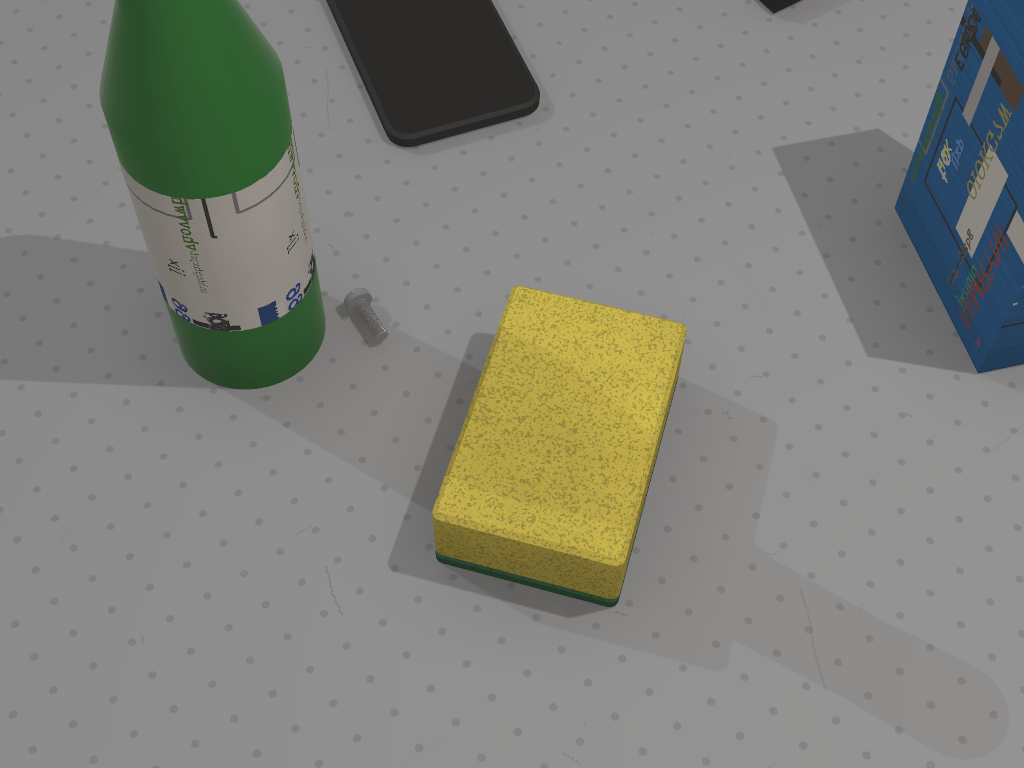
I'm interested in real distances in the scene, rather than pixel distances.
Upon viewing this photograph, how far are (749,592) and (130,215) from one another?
0.307 meters

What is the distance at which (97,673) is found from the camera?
50.4 centimetres

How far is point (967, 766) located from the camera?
488mm

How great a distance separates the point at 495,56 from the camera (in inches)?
26.04

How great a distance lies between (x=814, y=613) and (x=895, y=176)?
218mm

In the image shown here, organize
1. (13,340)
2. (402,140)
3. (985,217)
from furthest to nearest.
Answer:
(402,140) > (13,340) > (985,217)

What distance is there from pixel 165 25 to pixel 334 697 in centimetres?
23.1

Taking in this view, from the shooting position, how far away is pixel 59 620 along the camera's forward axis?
0.515 m

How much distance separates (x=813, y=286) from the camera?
0.600 meters

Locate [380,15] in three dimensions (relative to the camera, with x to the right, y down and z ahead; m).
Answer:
(-0.062, -0.173, 0.676)

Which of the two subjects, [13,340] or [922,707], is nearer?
[922,707]

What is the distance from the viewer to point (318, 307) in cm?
56.6

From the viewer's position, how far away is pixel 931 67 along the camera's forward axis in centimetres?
67.1

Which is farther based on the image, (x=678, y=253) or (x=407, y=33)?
(x=407, y=33)

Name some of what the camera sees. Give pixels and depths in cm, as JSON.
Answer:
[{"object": "sponge", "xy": [559, 446], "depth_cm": 51.4}]

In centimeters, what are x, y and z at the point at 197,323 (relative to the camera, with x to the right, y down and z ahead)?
(-11.7, -2.3, 53.6)

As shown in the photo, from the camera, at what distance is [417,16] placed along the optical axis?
2.216 ft

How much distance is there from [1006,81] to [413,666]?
0.295 metres
